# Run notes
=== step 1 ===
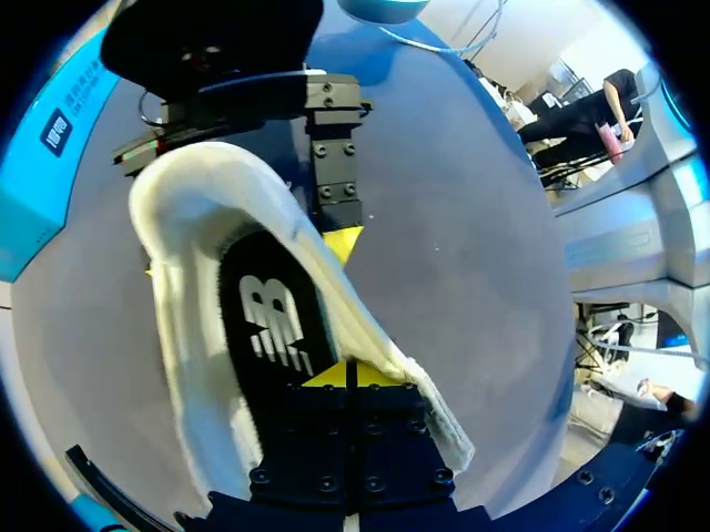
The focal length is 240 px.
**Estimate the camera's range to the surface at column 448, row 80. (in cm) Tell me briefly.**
Close to 24.6 centimeters.

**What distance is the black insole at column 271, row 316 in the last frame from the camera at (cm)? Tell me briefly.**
Estimated at 11.4 centimeters.

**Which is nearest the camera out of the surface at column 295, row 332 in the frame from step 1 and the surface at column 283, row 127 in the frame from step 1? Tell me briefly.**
Pretty sure it's the surface at column 295, row 332 in the frame from step 1.

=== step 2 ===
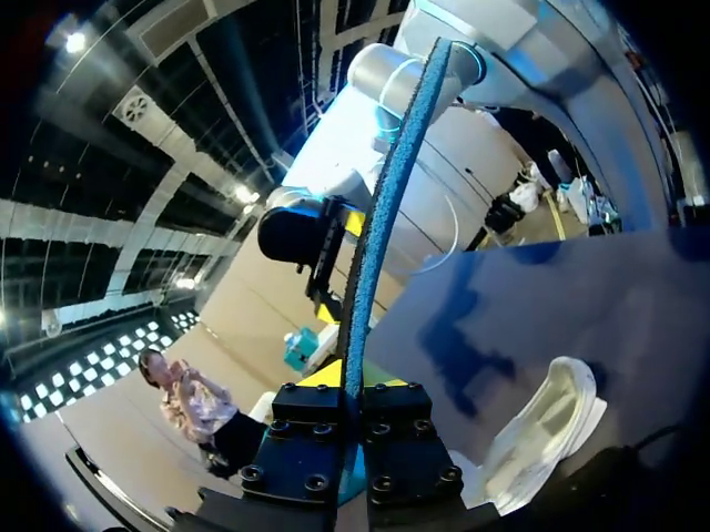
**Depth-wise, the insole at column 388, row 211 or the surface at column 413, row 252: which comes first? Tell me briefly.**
The insole at column 388, row 211 is closer.

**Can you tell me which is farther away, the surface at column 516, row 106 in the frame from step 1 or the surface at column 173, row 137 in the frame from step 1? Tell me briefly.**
The surface at column 516, row 106 in the frame from step 1, it's more distant.

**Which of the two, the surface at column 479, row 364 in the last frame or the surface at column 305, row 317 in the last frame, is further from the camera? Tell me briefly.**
The surface at column 305, row 317 in the last frame sits farther back.

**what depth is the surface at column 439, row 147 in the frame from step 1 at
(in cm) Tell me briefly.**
Close to 21.0 centimeters.

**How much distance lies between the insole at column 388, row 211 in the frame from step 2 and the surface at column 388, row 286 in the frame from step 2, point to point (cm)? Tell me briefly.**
Somewhere around 219.7 centimeters.

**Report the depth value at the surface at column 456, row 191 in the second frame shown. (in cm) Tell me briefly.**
It's 219.5 centimeters away.

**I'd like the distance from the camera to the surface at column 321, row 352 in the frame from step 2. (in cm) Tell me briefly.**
It's roughly 177.7 centimeters from the lens.

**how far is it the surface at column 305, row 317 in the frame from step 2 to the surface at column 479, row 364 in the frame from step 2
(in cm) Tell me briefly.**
About 212.4 centimeters apart.

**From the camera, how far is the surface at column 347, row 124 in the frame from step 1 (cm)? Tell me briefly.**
9.2 centimeters, roughly.

